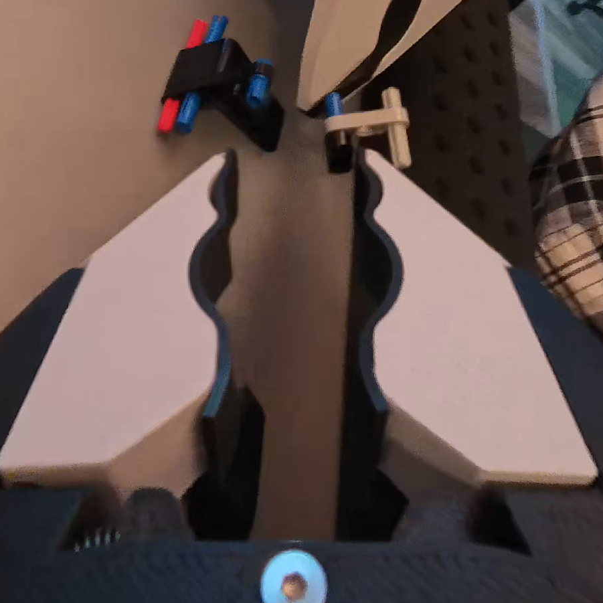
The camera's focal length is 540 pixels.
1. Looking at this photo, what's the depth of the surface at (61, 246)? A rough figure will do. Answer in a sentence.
The distance between the lens and the surface at (61, 246) is 14 cm.
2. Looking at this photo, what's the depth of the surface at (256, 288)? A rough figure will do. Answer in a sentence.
The distance between the lens and the surface at (256, 288) is 17 cm.
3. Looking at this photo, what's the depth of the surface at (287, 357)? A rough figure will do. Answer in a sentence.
The distance between the lens and the surface at (287, 357) is 17 cm.
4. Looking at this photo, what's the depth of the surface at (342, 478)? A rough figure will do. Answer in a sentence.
The distance between the lens and the surface at (342, 478) is 18 cm.
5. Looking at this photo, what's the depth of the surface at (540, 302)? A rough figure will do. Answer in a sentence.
The distance between the lens and the surface at (540, 302) is 9 cm.
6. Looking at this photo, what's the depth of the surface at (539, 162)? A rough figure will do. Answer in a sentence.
The distance between the lens and the surface at (539, 162) is 32 cm.
